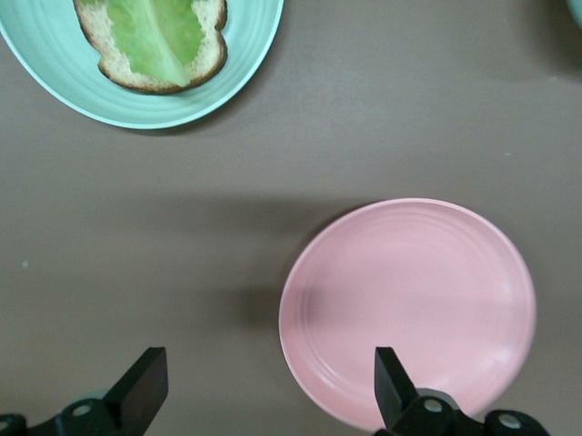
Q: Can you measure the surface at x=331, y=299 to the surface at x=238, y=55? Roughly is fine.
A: 8 inches
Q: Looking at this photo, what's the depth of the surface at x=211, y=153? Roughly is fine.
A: 11 inches
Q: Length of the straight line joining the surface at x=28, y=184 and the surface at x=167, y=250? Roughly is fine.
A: 5 inches
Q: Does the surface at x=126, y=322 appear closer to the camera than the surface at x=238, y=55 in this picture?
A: Nope
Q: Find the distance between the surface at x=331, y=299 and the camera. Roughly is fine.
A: 12 inches
